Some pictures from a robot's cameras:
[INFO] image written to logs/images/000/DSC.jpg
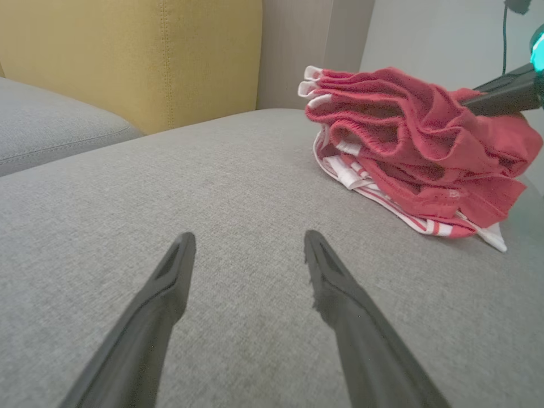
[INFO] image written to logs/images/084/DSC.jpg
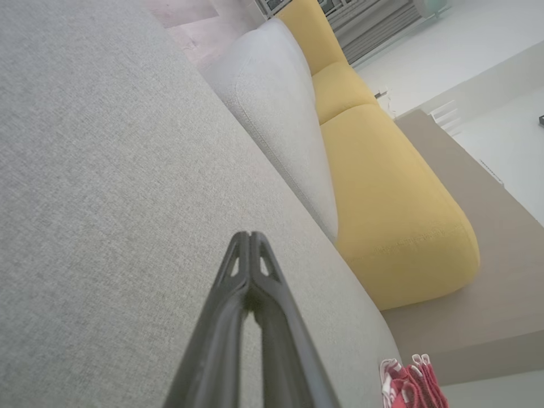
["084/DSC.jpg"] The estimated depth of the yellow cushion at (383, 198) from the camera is 963 mm.
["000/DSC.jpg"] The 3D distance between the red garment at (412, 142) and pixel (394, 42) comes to 675 mm.
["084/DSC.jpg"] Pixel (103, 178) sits 174 mm from the camera.
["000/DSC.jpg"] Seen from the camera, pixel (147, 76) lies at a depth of 526 mm.
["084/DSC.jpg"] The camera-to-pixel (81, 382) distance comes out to 123 mm.
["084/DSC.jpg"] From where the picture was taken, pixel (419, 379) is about 457 mm away.
